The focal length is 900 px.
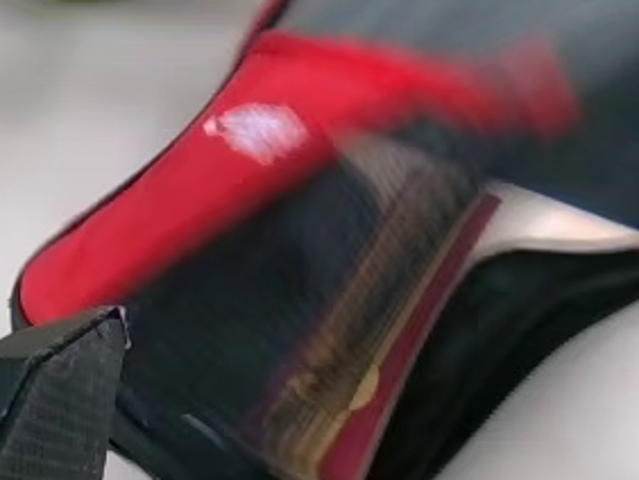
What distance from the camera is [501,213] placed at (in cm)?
23.4

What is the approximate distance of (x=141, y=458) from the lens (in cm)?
21.5

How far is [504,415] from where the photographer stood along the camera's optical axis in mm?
228

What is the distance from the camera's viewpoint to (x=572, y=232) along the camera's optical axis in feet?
0.78

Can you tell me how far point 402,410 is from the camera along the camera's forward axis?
0.22m

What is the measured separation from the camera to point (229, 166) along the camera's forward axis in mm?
220

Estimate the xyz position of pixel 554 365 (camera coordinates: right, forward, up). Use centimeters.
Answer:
(6.2, 23.6, -3.3)

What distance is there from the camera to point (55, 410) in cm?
8.1

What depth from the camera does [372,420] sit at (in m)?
0.21

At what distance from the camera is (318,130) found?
0.22m
